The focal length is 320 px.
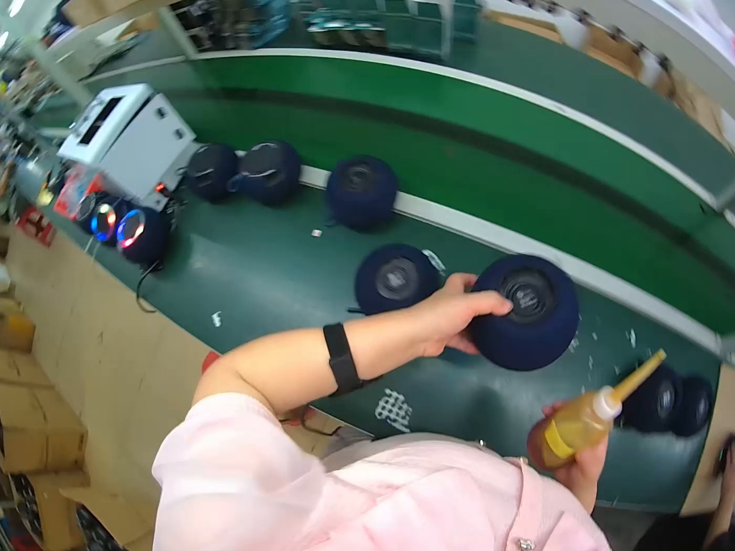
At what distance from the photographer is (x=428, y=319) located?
0.300 meters

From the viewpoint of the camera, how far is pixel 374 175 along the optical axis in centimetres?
55.3

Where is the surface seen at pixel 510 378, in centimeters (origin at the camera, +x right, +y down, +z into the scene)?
(25.0, 17.8, 50.0)

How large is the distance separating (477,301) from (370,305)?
22.2 centimetres

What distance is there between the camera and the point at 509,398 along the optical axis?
50.3 centimetres

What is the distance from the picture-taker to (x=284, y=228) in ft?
2.064

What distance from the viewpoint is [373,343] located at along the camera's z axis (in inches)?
11.58

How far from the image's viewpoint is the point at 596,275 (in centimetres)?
47.9

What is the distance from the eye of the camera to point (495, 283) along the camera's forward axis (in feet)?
1.083

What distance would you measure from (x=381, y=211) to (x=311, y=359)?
356 mm

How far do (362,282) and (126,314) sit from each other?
159.5cm

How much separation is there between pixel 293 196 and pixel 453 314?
0.443 m

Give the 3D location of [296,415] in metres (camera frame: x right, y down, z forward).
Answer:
(-0.296, 0.594, 1.251)

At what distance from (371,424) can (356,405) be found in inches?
1.70

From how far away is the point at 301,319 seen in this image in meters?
0.583

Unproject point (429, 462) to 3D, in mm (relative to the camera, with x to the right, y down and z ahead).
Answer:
(47, 136, 204)

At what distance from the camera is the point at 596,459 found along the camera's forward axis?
24.5 cm

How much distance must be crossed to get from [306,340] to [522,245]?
42.0 centimetres
